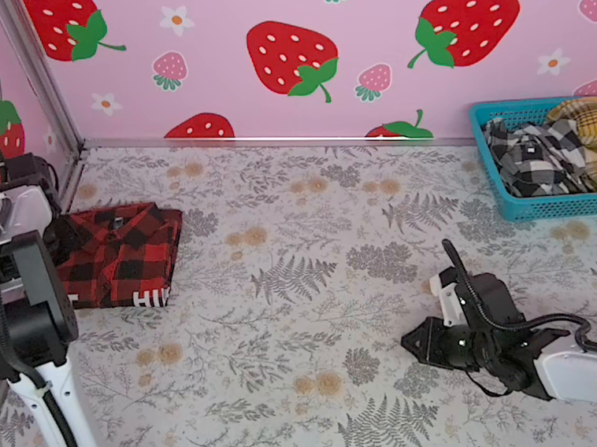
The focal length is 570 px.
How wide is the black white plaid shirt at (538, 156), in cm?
19.6
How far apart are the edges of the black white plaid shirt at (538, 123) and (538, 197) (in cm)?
17.9
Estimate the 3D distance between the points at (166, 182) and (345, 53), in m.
0.443
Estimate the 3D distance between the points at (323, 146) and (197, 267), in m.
0.379
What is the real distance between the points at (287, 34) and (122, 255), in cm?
50.3
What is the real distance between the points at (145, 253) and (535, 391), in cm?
66.6
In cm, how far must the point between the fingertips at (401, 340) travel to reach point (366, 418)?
12.9
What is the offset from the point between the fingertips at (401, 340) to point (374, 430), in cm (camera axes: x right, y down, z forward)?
-4.8, 12.1, -5.3
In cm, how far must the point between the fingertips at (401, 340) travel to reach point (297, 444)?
22.2
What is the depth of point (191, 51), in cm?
110.2
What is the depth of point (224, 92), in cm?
117.9
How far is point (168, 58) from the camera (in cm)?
111.1
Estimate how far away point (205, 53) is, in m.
1.106
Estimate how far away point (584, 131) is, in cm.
111.0
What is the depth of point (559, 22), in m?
1.065
